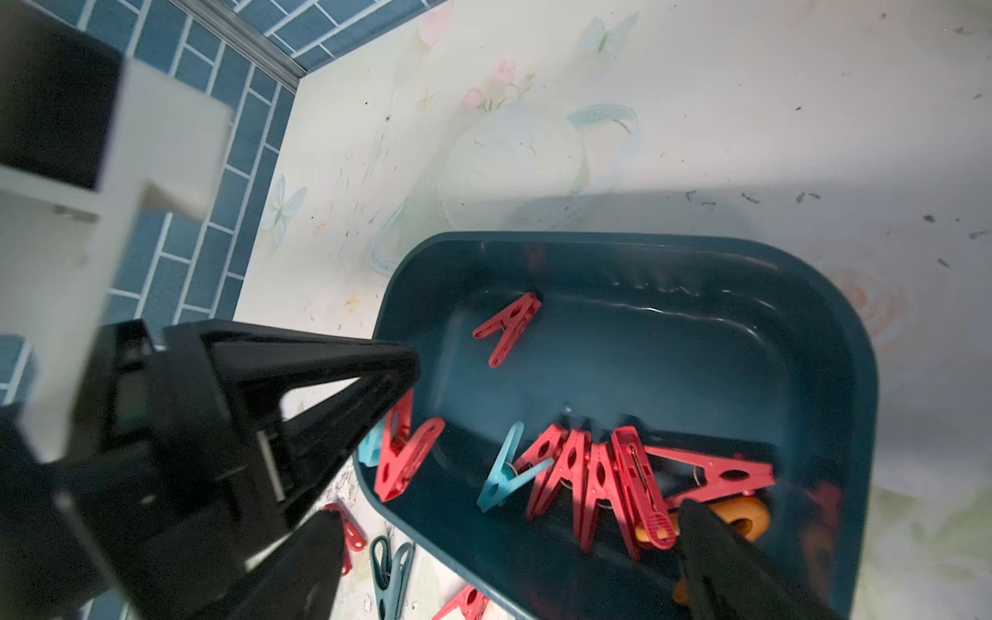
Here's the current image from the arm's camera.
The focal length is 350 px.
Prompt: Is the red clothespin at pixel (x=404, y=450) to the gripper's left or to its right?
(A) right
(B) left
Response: B

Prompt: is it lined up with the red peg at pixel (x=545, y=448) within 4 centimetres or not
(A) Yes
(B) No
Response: B

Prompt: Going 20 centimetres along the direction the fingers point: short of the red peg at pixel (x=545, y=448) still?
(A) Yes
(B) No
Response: B

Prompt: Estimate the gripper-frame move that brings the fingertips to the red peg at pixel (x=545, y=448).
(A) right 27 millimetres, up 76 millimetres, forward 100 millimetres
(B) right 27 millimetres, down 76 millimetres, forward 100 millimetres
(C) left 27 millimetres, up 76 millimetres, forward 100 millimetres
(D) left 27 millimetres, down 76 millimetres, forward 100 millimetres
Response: B

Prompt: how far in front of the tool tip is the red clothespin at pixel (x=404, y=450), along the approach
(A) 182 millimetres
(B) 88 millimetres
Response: B

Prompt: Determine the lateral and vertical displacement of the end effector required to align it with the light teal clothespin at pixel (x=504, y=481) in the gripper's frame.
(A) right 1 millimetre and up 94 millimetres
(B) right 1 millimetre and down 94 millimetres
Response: B

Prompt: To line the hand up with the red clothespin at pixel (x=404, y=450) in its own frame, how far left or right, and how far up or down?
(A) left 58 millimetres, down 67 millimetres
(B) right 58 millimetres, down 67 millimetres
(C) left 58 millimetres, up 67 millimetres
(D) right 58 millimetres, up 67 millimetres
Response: A

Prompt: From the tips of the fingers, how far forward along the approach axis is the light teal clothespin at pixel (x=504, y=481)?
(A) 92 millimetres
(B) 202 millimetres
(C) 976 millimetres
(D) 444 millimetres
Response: A

